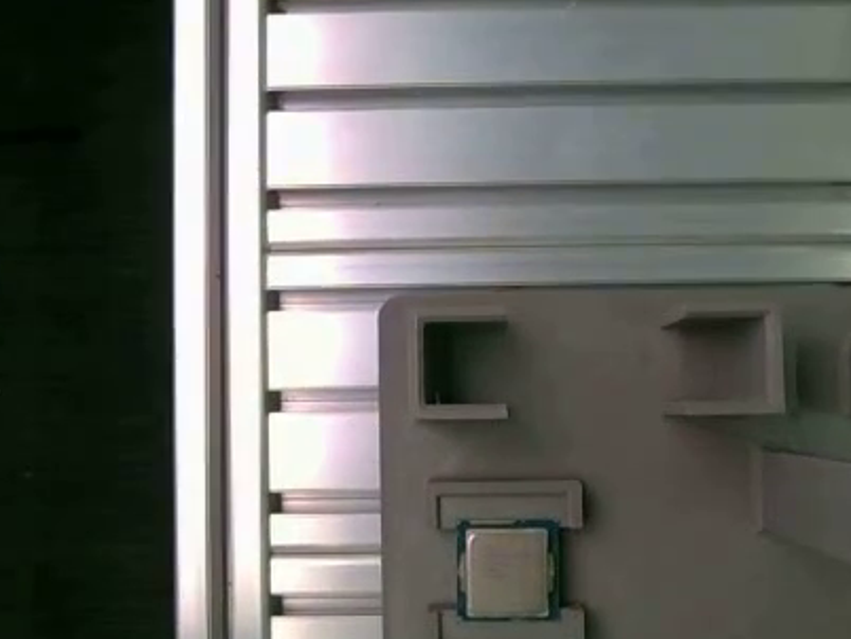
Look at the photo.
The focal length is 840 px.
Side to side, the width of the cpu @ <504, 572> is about 3.7 cm.
